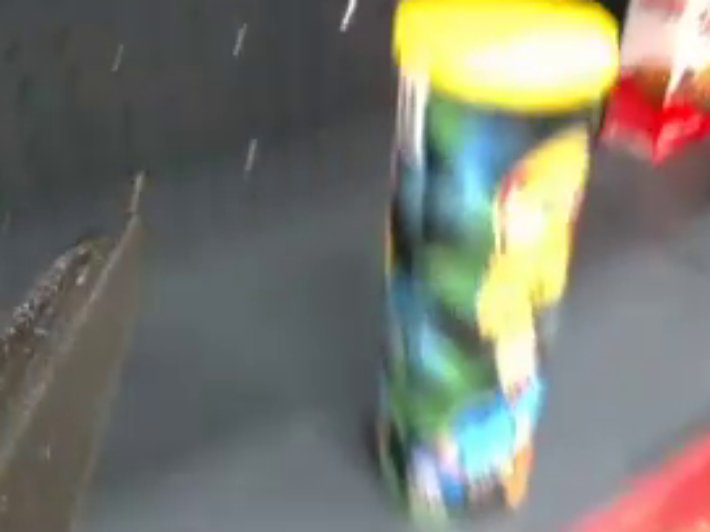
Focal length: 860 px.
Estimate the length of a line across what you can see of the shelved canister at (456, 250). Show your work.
Actual size ≈ 5.6 cm
Edges: (388, 248), (566, 255)
Size in the image = √((566 − 388)² + (255 − 248)²) = 178 px
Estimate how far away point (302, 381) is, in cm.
39.4
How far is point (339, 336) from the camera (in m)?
0.419
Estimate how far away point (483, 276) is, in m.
0.253
